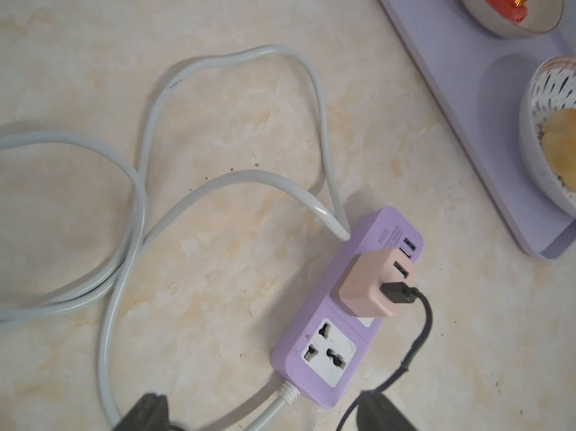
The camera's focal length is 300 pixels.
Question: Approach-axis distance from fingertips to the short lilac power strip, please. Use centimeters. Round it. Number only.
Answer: 9

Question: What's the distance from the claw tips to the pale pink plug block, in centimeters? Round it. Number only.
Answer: 14

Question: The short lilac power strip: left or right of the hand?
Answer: right

